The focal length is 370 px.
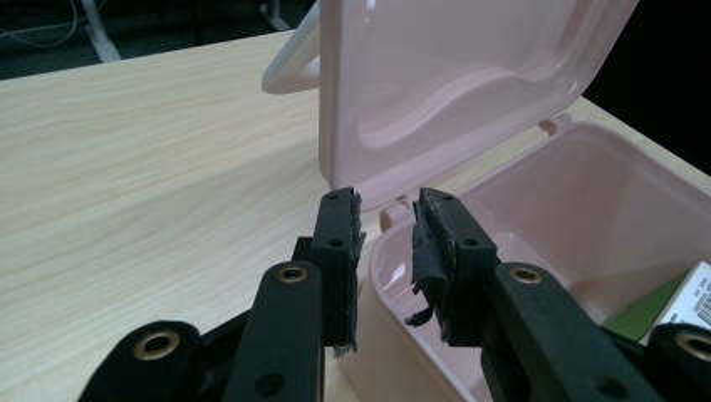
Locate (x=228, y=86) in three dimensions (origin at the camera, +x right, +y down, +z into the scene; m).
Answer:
(-0.145, -0.132, 0.416)

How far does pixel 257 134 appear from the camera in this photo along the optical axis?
0.37m

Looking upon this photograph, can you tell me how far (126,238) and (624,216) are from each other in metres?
0.37

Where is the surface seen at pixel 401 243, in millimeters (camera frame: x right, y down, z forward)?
(22, 21, 178)

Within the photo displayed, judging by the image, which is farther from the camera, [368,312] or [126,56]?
[126,56]

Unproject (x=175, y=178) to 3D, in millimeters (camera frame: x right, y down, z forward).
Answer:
(-158, -20, 318)

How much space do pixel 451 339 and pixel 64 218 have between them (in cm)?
31.4

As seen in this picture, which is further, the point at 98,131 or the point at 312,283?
the point at 98,131

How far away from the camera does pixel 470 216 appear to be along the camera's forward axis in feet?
0.29

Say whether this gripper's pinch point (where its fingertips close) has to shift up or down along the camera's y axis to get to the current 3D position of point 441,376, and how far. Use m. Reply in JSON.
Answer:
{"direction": "down", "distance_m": 0.056}

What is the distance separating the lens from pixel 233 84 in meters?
0.42

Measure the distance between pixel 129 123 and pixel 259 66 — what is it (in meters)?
0.17

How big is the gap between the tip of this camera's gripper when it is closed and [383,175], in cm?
6.5

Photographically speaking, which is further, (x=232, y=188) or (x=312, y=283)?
(x=232, y=188)

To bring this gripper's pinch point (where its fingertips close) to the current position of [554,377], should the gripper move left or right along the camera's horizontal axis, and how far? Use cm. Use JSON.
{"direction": "right", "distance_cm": 1.7}

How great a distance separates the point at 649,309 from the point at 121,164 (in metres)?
0.41

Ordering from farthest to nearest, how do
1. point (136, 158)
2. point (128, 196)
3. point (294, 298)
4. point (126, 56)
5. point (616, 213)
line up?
point (126, 56), point (136, 158), point (128, 196), point (616, 213), point (294, 298)

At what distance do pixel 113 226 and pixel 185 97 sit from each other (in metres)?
0.17

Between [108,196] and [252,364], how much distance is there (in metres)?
0.31

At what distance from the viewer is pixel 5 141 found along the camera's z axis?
314mm

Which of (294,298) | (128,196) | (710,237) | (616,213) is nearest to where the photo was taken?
(294,298)

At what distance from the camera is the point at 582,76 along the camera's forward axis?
241 mm

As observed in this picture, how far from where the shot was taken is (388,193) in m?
0.17

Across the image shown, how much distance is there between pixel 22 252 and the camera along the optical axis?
0.26m

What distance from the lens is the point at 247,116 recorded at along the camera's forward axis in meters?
0.39

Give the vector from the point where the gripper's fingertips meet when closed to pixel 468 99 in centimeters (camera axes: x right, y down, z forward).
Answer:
(5.0, -6.1, 7.7)

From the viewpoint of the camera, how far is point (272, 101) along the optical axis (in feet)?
1.35
